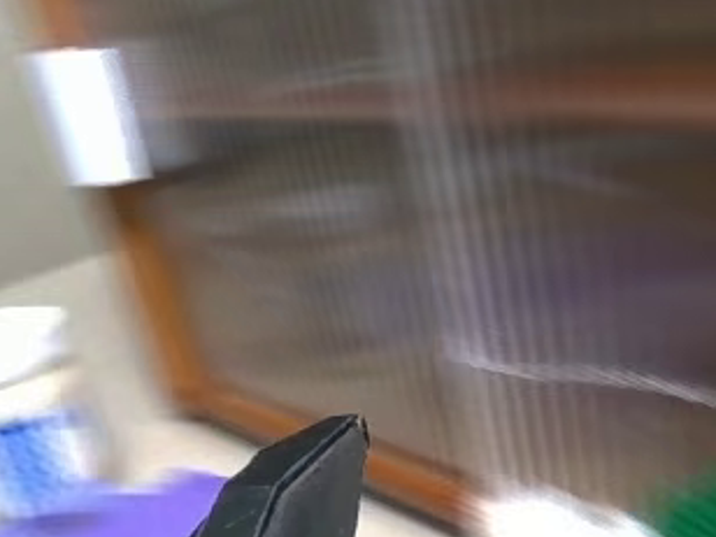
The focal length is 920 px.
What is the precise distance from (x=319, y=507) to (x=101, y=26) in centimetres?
35.1

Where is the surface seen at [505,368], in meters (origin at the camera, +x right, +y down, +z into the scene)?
(0.046, 0.031, 0.278)

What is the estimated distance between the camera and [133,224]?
43.9 centimetres

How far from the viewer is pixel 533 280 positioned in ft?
0.853

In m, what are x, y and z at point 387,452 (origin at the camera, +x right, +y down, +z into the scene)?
(0.012, 0.070, 0.344)

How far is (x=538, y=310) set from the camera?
0.857 ft

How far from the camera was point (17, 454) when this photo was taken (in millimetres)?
404

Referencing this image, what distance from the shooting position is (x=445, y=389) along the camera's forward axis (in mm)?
304

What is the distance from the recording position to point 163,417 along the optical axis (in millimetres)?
469

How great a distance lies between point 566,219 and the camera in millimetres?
246

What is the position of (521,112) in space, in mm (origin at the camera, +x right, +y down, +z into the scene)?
(45, -42, 247)

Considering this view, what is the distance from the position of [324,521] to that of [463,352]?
0.203m

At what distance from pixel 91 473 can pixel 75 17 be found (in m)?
0.196

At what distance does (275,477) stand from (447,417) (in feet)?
0.735

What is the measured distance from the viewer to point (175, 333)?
44.3cm

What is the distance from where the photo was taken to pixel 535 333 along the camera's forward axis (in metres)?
0.264
